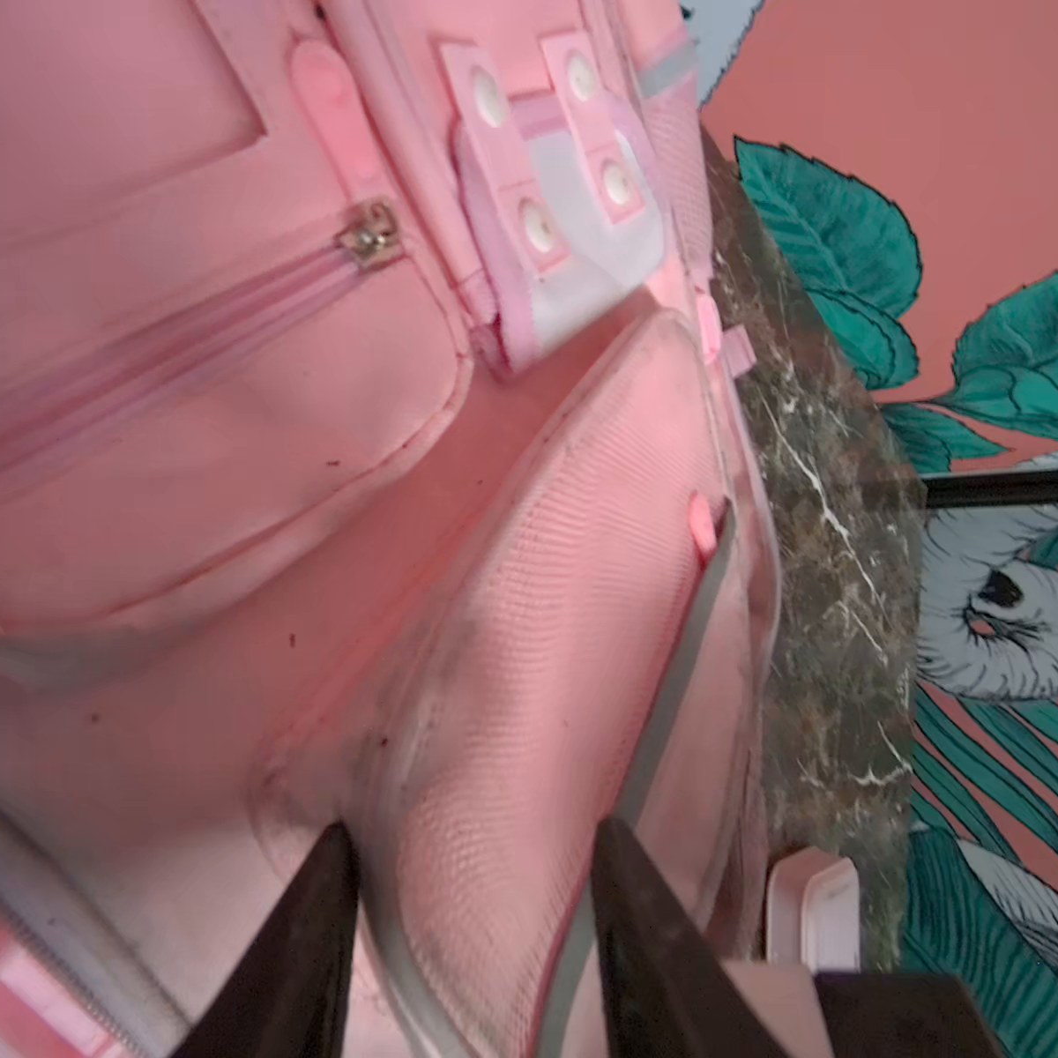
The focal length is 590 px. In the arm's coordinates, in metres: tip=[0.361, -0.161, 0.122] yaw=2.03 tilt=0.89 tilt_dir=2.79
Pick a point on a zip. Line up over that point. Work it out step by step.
Zip: pixel (2, 431)
Where the gripper would land: (428, 834)
Gap right in the image: about -0.058 m
Gap up in the image: about 0.060 m
Image right, in the arm's axes = (cos(yaw), sin(yaw)) = (cos(2.03), sin(2.03)) = (-0.443, 0.896)
Image up, in the arm's axes = (-sin(yaw), cos(yaw)) = (-0.896, -0.443)
Move = gap right * image right + gap up * image up = -0.058 * (-0.443, 0.896) + 0.060 * (-0.896, -0.443) = (-0.028, -0.079) m
New position = tip + move = (0.361, -0.161) + (-0.028, -0.079) = (0.333, -0.240) m
Distance to move = sqrt((-0.028)^2 + (-0.079)^2) = 0.084 m
Lined up before the move (within 0.02 m)? 0.084 >= 0.02, so no
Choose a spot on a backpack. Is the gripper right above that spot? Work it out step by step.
Backpack: pixel (201, 487)
Where the gripper would land: (428, 834)
Gap right in the image: about -0.031 m
Gap up in the image: about 0.055 m
Image right, in the arm's axes = (cos(yaw), sin(yaw)) = (cos(2.03), sin(2.03)) = (-0.443, 0.896)
Image up, in the arm's axes = (-sin(yaw), cos(yaw)) = (-0.896, -0.443)
Move = gap right * image right + gap up * image up = -0.031 * (-0.443, 0.896) + 0.055 * (-0.896, -0.443) = (-0.036, -0.052) m
New position = tip + move = (0.361, -0.161) + (-0.036, -0.052) = (0.325, -0.213) m
Distance to move = sqrt((-0.036)^2 + (-0.052)^2) = 0.063 m
Lined up (within 0.02 m)? 0.063 >= 0.02, so no
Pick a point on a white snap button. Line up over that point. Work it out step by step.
White snap button: pixel (489, 97)
Where the gripper would land: (428, 834)
Gap right in the image: about 0.037 m
Gap up in the image: about 0.158 m
Image right, in the arm's axes = (cos(yaw), sin(yaw)) = (cos(2.03), sin(2.03)) = (-0.443, 0.896)
Image up, in the arm's axes = (-sin(yaw), cos(yaw)) = (-0.896, -0.443)
Move = gap right * image right + gap up * image up = 0.037 * (-0.443, 0.896) + 0.158 * (-0.896, -0.443) = (-0.158, -0.037) m
New position = tip + move = (0.361, -0.161) + (-0.158, -0.037) = (0.203, -0.198) m
Distance to move = sqrt((-0.158)^2 + (-0.037)^2) = 0.162 m
Lined up before the move (within 0.02 m)? 0.162 >= 0.02, so no
